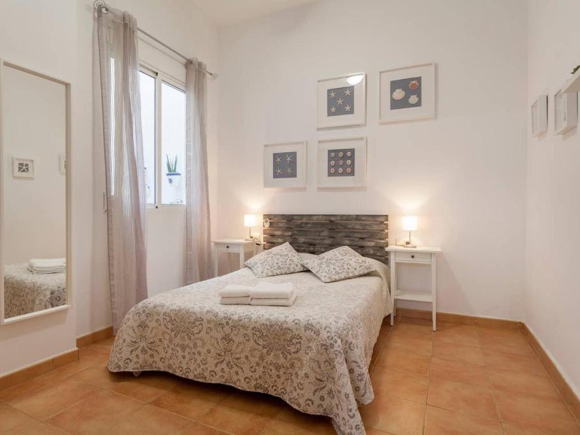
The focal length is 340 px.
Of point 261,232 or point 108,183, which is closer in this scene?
point 108,183

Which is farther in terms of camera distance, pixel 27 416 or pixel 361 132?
pixel 361 132

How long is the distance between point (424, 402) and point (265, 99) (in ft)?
11.7

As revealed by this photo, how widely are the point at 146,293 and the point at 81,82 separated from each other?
1868 millimetres

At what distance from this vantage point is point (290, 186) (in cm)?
407

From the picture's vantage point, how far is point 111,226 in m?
2.87

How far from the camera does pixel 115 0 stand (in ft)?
9.90

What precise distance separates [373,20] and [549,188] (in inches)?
96.7

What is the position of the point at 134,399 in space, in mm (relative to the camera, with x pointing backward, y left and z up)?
(-2010, 916, -1069)

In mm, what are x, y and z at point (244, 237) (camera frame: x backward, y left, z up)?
(-4364, 578, -252)

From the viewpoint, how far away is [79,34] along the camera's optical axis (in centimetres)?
272

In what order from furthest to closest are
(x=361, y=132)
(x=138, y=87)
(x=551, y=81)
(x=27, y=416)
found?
(x=361, y=132) → (x=138, y=87) → (x=551, y=81) → (x=27, y=416)

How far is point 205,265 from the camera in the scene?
162 inches

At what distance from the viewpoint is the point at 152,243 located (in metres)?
3.52

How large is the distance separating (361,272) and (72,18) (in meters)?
3.02

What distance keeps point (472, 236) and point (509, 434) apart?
200 cm

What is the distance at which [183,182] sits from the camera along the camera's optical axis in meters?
3.94

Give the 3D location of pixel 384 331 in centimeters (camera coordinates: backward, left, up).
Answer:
(-322, -88, -106)

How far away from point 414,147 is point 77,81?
3112 millimetres

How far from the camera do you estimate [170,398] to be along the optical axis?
2.02 m

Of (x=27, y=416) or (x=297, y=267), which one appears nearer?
(x=27, y=416)

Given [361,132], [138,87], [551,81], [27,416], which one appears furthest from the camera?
[361,132]

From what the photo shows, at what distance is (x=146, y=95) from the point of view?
11.5 feet
